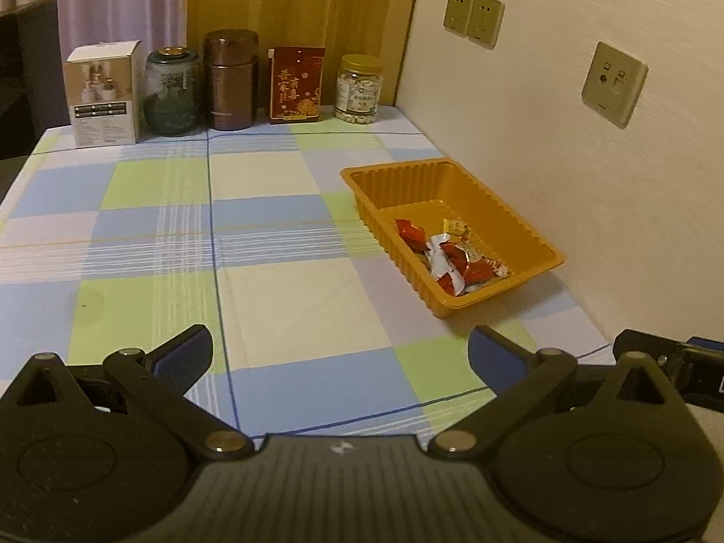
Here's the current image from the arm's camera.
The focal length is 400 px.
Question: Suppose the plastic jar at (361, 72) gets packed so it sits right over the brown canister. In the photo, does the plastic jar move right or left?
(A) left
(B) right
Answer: A

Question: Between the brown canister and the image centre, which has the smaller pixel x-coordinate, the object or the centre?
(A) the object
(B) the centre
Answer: A

